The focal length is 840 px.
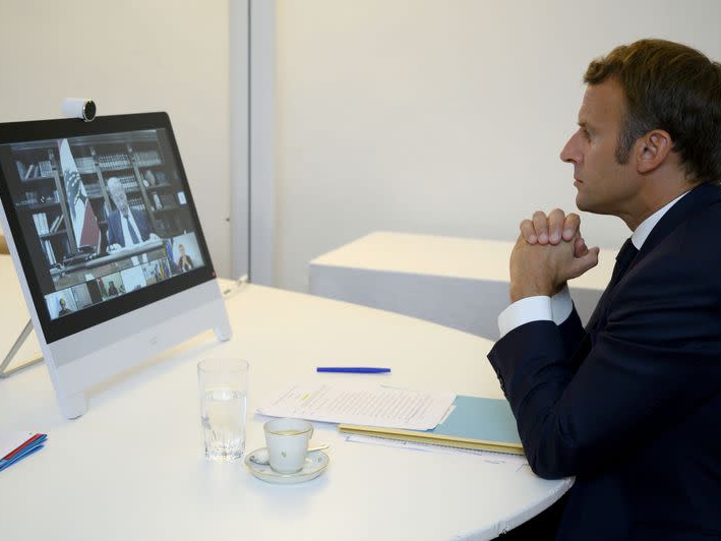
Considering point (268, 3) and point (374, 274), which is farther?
point (268, 3)

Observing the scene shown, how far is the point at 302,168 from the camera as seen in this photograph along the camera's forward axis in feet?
12.6

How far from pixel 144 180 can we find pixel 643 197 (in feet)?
2.86

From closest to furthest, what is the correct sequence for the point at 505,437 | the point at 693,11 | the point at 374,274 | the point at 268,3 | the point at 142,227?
the point at 505,437
the point at 142,227
the point at 374,274
the point at 693,11
the point at 268,3

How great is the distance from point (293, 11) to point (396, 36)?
1.63 ft

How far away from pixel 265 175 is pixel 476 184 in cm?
96

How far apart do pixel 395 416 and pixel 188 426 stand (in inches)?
12.5

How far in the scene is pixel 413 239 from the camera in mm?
3262

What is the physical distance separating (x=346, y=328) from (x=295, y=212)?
6.96 feet

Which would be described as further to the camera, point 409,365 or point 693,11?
point 693,11

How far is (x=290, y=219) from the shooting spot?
12.9 ft

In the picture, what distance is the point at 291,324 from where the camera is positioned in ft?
6.10

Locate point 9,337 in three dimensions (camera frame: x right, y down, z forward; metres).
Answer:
(-0.71, 0.14, 1.72)

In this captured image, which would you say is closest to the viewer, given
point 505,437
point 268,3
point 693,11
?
point 505,437

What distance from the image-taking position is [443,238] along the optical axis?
331cm

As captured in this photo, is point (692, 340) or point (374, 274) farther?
point (374, 274)

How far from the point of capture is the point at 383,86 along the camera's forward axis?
3.59 meters

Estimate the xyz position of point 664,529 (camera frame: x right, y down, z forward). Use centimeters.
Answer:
(41, 35, 114)

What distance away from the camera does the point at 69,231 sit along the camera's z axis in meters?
1.35

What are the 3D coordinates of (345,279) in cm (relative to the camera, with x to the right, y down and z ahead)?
(-5, 3, 263)

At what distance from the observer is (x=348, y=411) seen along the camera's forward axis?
4.36ft

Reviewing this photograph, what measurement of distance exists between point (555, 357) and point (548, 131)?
2.24 meters

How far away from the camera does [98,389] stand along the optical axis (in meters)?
1.44
